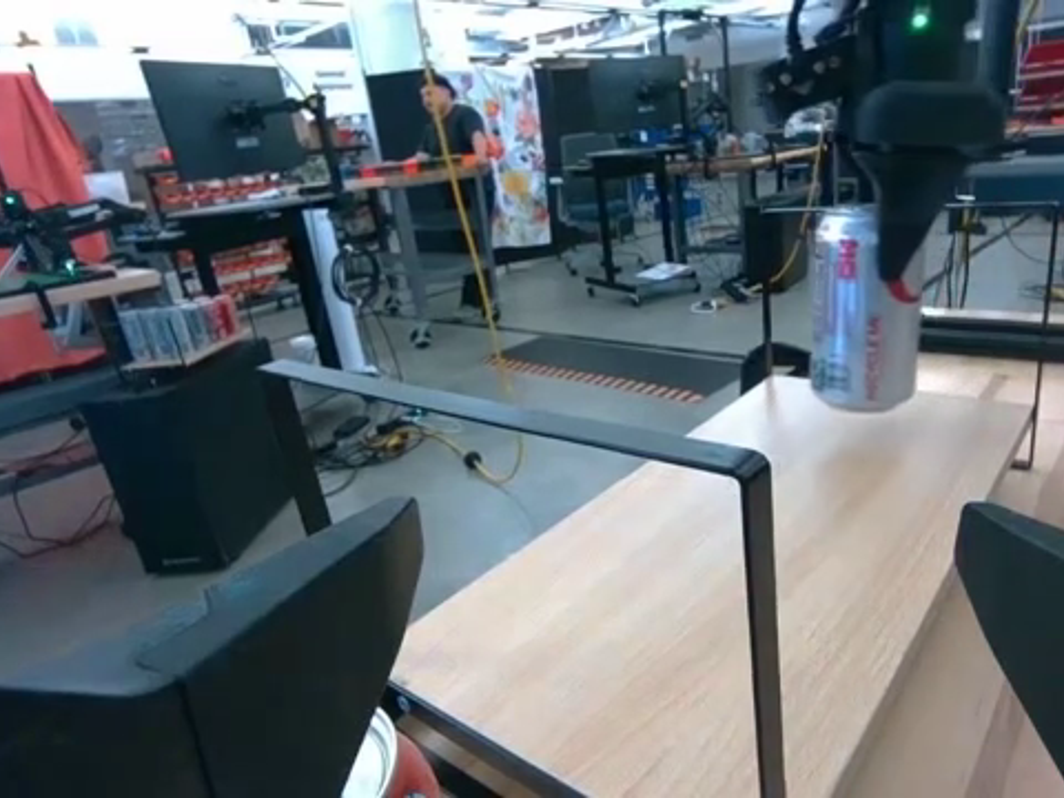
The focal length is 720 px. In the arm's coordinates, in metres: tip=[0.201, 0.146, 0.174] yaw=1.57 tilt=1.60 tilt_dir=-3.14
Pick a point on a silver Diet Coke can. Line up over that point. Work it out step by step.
Silver Diet Coke can: pixel (865, 311)
Where the gripper would land: below the picture
Gap right in the picture ≈ 0.126 m
Gap up in the picture ≈ 0.327 m
Picture right, in the arm's axes = (cos(yaw), sin(yaw)) = (cos(1.57), sin(1.57)) = (0.001, 1.000)
Picture up, in the arm's axes = (-sin(yaw), cos(yaw)) = (-1.000, 0.001)
Move = gap right · picture right + gap up · picture up = 0.126 · (0.001, 1.000) + 0.327 · (-1.000, 0.001) = (-0.327, 0.126) m
Target = tip + move = (0.201, 0.146) + (-0.327, 0.126) = (-0.126, 0.272) m
Distance to move = √((-0.327)² + 0.126²) = 0.350 m
Lined up before the move (within 0.02 m)? 0.350 ≥ 0.02, so no
